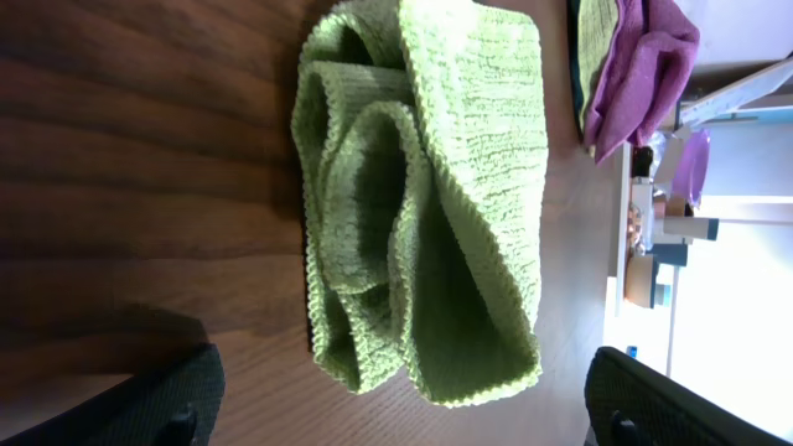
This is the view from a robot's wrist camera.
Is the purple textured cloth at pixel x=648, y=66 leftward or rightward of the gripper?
Right
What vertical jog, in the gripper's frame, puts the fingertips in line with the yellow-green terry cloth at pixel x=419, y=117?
Up by 52 millimetres
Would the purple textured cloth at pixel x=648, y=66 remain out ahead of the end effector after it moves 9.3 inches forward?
Yes
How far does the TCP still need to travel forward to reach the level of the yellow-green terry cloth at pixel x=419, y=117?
About 30 millimetres
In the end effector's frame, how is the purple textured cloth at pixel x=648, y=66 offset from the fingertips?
Right by 244 millimetres / up by 39 millimetres / forward by 349 millimetres
